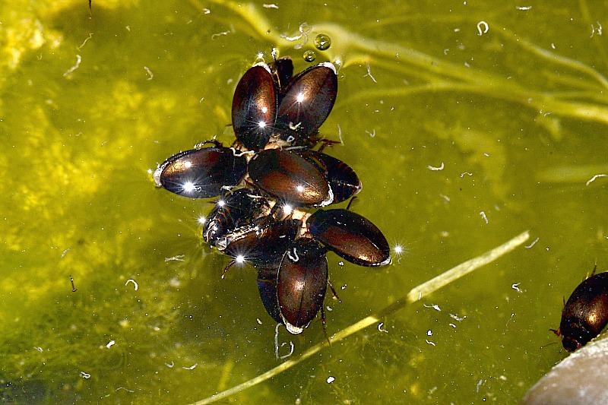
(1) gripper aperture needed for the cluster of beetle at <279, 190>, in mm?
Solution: 20mm
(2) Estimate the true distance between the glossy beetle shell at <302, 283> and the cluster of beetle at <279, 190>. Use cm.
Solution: 1.0cm
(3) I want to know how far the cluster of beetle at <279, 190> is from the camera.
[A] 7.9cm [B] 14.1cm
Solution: [A] 7.9cm
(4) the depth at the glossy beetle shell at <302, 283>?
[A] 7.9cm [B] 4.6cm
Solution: [A] 7.9cm
